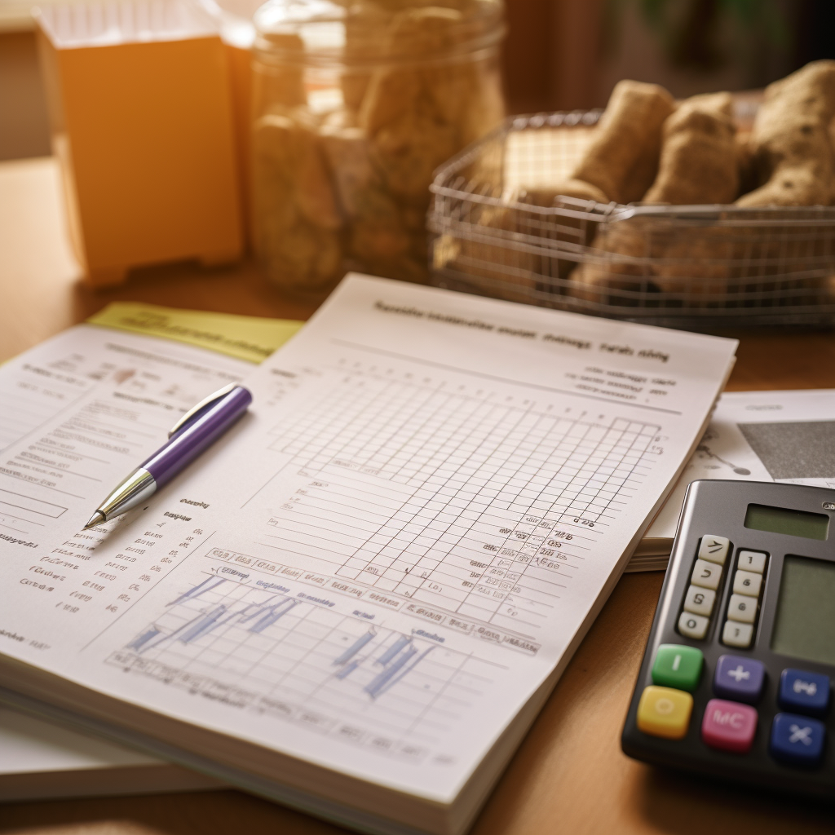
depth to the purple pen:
0.67m
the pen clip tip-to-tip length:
0.04m
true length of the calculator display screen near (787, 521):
0.04m
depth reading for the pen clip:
0.70m
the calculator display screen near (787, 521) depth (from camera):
0.59m
